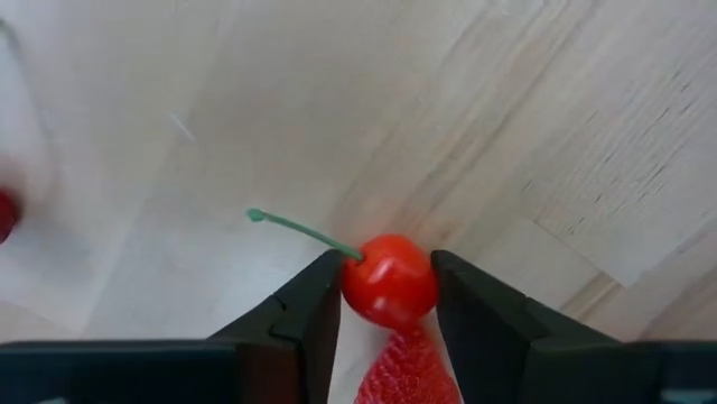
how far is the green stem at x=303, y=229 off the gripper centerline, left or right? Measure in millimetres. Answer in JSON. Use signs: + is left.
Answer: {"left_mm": 26}
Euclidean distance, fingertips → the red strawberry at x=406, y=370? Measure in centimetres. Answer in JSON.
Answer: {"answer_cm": 2.9}
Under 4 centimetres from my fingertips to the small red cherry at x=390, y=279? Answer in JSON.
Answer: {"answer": true}
